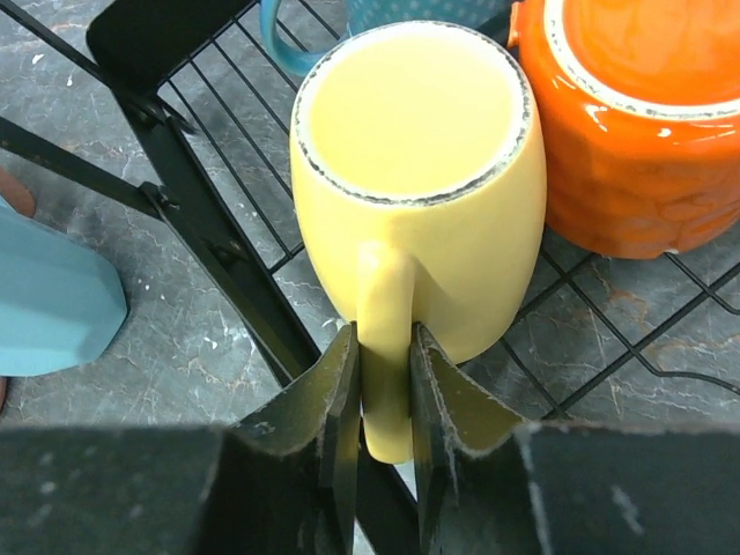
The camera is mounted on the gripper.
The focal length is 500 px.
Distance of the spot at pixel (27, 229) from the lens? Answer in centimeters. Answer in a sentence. The spot at pixel (27, 229) sits about 23.7 centimetres away.
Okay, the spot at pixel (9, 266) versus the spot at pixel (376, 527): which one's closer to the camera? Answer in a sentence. The spot at pixel (376, 527) is closer to the camera.
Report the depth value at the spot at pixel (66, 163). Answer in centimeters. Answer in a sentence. I'd estimate 13.4 centimetres.
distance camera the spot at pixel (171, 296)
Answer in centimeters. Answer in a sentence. Its depth is about 28.8 centimetres.
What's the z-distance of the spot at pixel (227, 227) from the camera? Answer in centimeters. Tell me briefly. 22.9 centimetres, roughly.
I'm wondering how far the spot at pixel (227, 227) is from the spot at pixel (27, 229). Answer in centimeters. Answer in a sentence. I get 9.5 centimetres.
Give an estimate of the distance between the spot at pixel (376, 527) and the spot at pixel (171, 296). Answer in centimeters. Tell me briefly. Straight line: 18.7 centimetres.
